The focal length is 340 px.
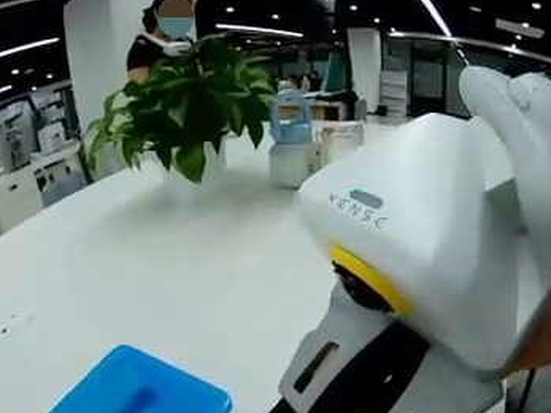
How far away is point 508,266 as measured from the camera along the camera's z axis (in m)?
0.065

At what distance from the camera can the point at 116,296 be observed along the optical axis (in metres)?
0.405

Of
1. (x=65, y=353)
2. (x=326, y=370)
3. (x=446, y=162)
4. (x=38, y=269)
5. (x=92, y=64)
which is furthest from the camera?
(x=92, y=64)

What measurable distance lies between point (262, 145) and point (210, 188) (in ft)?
1.405

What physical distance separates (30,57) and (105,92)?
278.3 cm

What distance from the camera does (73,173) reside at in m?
3.280

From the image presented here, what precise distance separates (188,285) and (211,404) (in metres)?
0.226

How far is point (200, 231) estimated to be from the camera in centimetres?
55.9

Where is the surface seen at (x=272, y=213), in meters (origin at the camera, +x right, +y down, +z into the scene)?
(-0.005, 0.013, 0.594)

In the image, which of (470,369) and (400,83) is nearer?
(470,369)

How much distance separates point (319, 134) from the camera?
64.0 centimetres

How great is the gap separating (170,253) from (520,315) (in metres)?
0.489

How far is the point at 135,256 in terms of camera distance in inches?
19.86

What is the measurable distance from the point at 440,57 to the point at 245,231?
551.5cm

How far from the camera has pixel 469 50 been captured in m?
4.316

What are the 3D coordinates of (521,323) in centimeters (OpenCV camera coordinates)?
(6.3, 2.5, 6.5)

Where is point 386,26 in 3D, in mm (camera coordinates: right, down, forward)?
(1729, -3039, 4694)

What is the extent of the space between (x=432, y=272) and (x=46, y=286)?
0.576 meters

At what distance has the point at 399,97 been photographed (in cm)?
507.1

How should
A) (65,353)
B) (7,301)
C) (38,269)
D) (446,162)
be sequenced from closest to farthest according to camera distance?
(446,162) → (65,353) → (7,301) → (38,269)

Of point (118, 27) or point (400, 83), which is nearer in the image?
point (118, 27)

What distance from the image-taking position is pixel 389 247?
0.067 metres

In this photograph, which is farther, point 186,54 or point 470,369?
point 186,54
